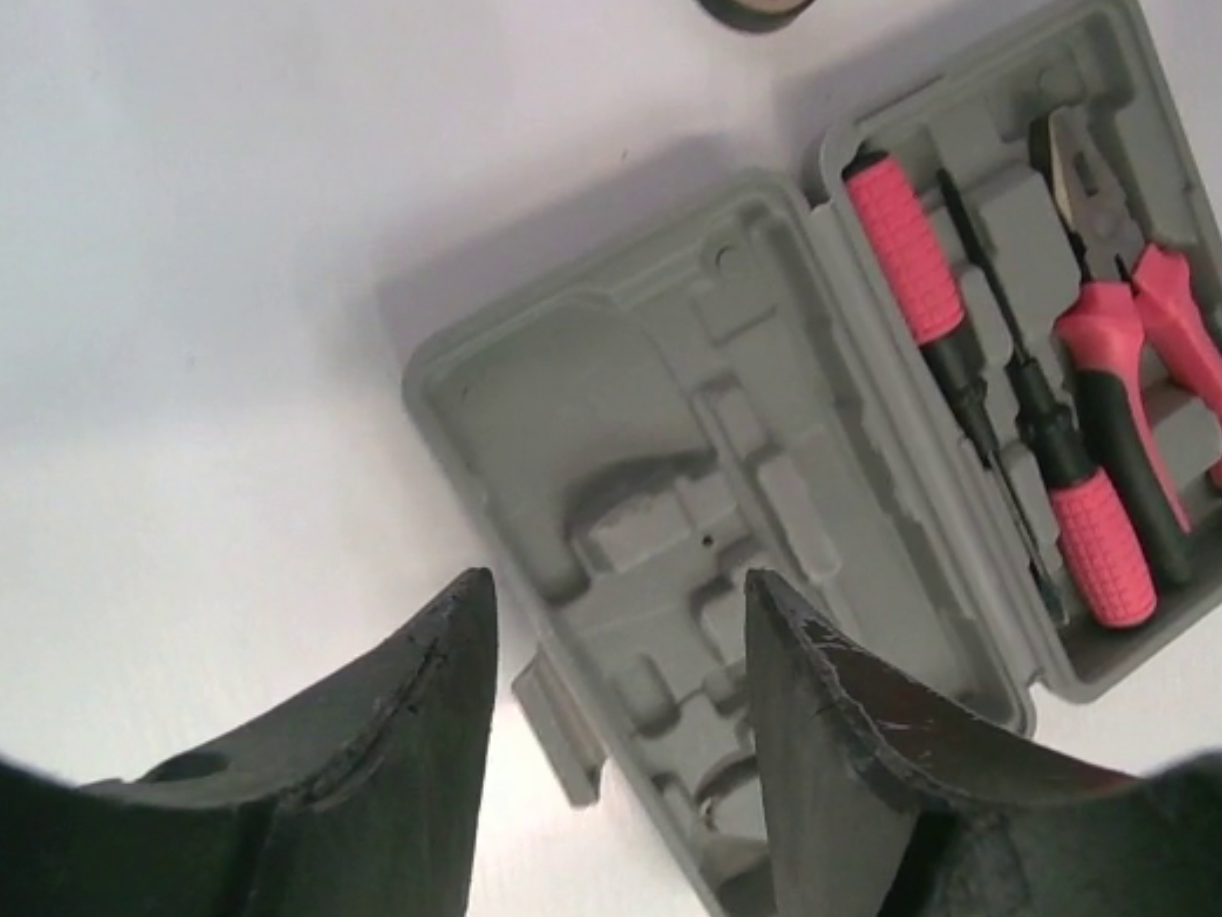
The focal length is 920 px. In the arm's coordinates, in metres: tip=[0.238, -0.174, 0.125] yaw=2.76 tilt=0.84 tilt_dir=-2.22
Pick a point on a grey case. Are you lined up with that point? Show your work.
Grey case: pixel (707, 406)
Spot straight below the gripper: (513, 517)
Error right in the image ≈ 0.057 m
Error up in the image ≈ 0.030 m
Image right, in the arm's axes = (cos(yaw), sin(yaw)) = (cos(2.76), sin(2.76)) = (-0.928, 0.372)
Image up, in the arm's axes = (-sin(yaw), cos(yaw)) = (-0.372, -0.928)
Move = error right × image right + error up × image up = 0.057 × (-0.928, 0.372) + 0.030 × (-0.372, -0.928) = (-0.064, -0.007) m
Target = tip + move = (0.238, -0.174) + (-0.064, -0.007) = (0.174, -0.181) m
Distance to move = √((-0.064)² + (-0.007)²) = 0.064 m
Lined up (within 0.02 m)? 0.064 ≥ 0.02, so no
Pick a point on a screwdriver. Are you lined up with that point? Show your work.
Screwdriver: pixel (899, 233)
Spot straight below the gripper: (513, 517)
Error right in the image ≈ 0.108 m
Error up in the image ≈ 0.079 m
Image right, in the arm's axes = (cos(yaw), sin(yaw)) = (cos(2.76), sin(2.76)) = (-0.928, 0.372)
Image up, in the arm's axes = (-sin(yaw), cos(yaw)) = (-0.372, -0.928)
Move = error right × image right + error up × image up = 0.108 × (-0.928, 0.372) + 0.079 × (-0.372, -0.928) = (-0.130, -0.033) m
Target = tip + move = (0.238, -0.174) + (-0.130, -0.033) = (0.108, -0.207) m
Distance to move = √((-0.130)² + (-0.033)²) = 0.134 m
Lined up (within 0.02 m)? 0.134 ≥ 0.02, so no
